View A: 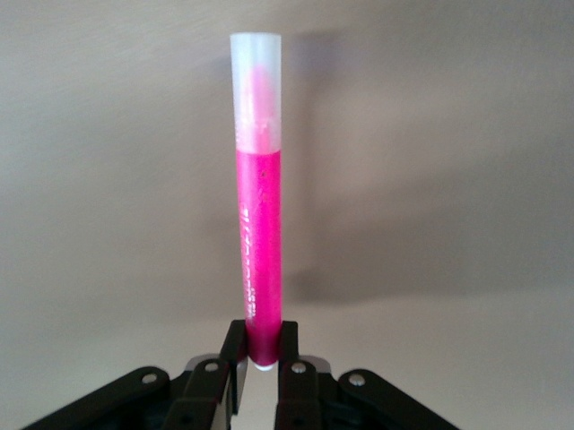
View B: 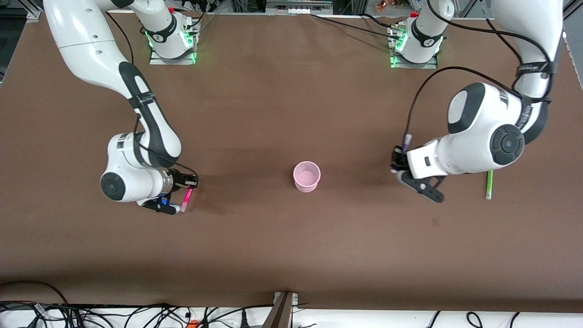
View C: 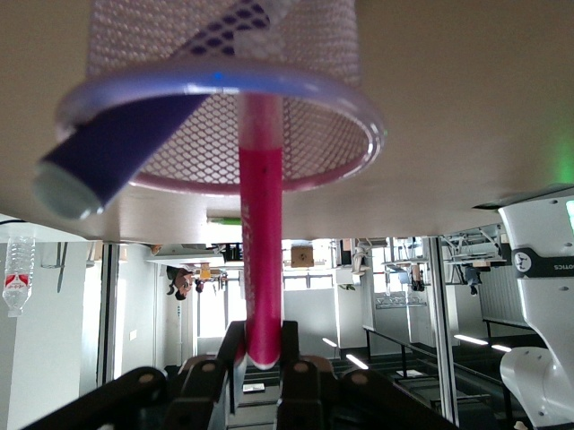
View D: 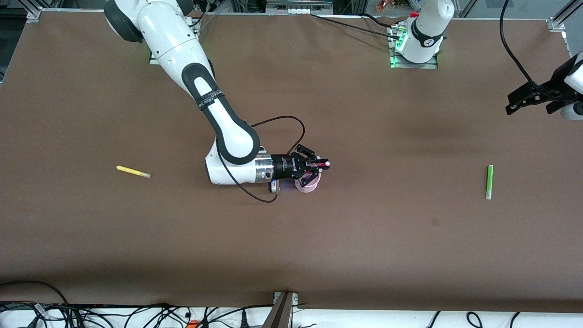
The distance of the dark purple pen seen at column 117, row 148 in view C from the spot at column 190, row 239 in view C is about 101.9 centimetres.
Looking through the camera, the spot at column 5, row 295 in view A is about 21.8 centimetres away.
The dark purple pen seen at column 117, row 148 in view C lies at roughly 8.0 centimetres from the camera.
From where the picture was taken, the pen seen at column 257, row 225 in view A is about 12.0 centimetres away.
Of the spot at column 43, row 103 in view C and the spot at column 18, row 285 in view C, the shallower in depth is the spot at column 43, row 103 in view C.
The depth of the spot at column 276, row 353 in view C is 14.3 centimetres.
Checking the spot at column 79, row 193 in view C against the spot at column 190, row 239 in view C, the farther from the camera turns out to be the spot at column 190, row 239 in view C.
